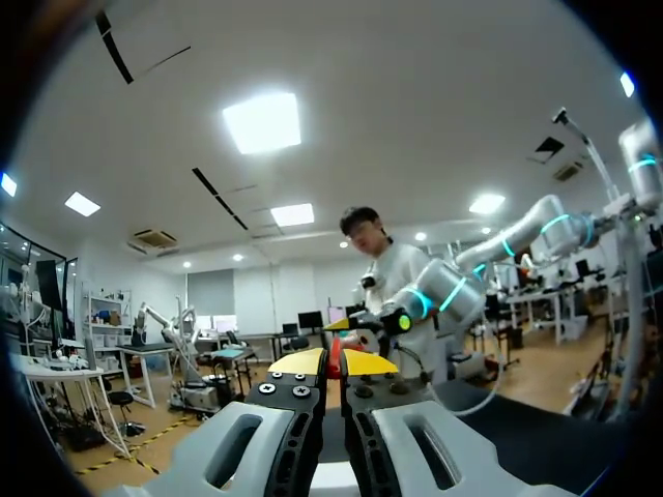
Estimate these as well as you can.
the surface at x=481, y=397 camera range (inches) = 17.7
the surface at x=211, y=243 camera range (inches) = 143.3
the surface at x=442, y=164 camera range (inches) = 92.5
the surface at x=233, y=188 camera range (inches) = 90.7
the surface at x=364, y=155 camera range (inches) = 84.9
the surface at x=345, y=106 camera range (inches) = 58.7
